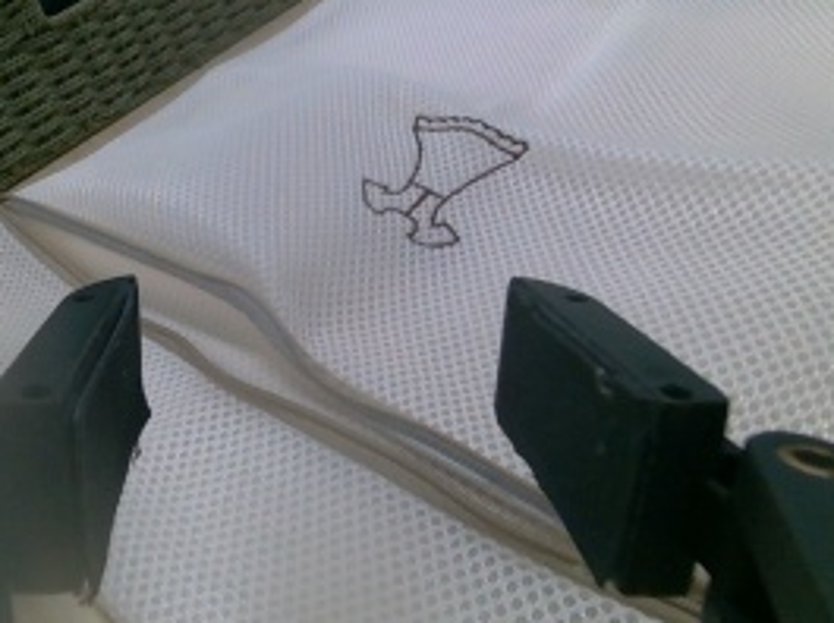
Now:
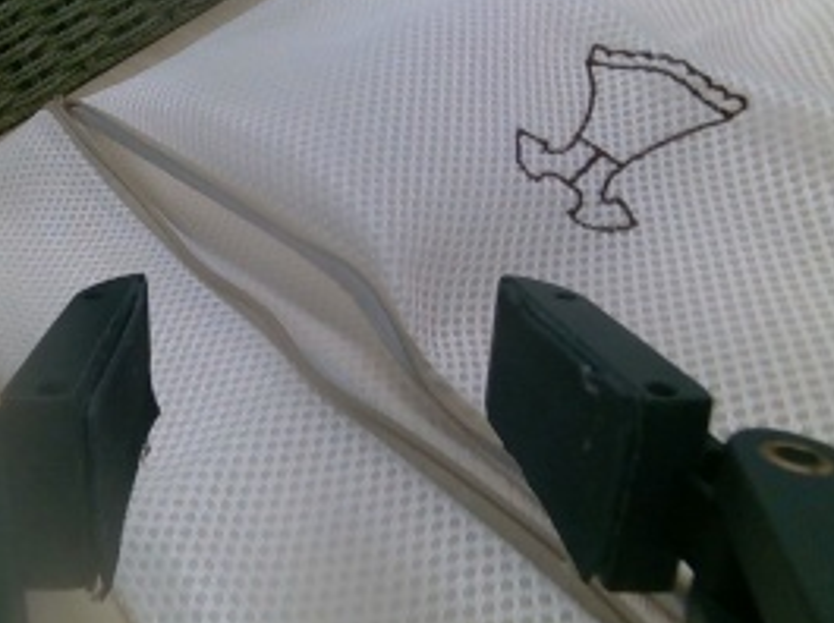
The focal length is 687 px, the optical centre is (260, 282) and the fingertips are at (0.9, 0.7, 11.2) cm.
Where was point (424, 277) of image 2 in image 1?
[299, 291]
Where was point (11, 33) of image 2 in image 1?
out of view
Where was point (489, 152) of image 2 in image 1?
[341, 196]
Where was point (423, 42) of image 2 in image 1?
[285, 122]
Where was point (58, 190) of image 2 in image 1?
out of view
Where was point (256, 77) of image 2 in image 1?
[157, 159]
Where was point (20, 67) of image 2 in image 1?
out of view
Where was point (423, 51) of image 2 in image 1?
[285, 128]
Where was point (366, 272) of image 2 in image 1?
[252, 290]
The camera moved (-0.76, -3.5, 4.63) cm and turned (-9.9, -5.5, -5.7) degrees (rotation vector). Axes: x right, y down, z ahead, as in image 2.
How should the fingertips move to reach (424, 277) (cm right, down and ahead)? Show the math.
Same point in image 1: (299, 291)
Lens distortion: small
Without the rotation = (299, 291) rotated by (9.9, 5.5, 5.7) degrees = (372, 178)
Parallax in y = 178 − 277 = -99 px
Pixels from centre = 178 − 282 = -104 px
Depth = (focal length × move down − pixels from centre × move ahead) ÷ parallax = (687 × (-3.5) − (-104) × 4.63) ÷ (-99) = (-2404.5 − (-481.52)) ÷ (-99) = -1922.98 ÷ (-99) = 19.4 cm
Right of the camera = (x − centre x) × depth ÷ focal length = (424 − 260) × 19.4 ÷ 687 = 4.6 cm
Down from the camera = (y − centre y) × depth ÷ focal length = (277 − 282) × 19.4 ÷ 687 = -0.1 cm
Offset = (right, down, depth) − fingertips = (4.6, -0.1, 19.4) − (0.9, 0.7, 11.2) = (3.7, -0.8, 8.2) cm
Between the fingers? no
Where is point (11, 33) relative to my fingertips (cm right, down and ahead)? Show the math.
Same point in image 1: out of view, so can't triangulate
Depth ≈ 31.5 cm
Right of the camera = (x − centre x) × depth ÷ focal length = (11 − 260) × 31.5 ÷ 687 = -11.4 cm
Down from the camera = (y − centre y) × depth ÷ focal length = (33 − 282) × 31.5 ÷ 687 = -11.4 cm
Offset = (right, down, depth) − fingertips = (-11.4, -11.4, 31.5) − (0.9, 0.7, 11.2) = (-12.3, -12.1, 20.3) cm
Between the fingers? no
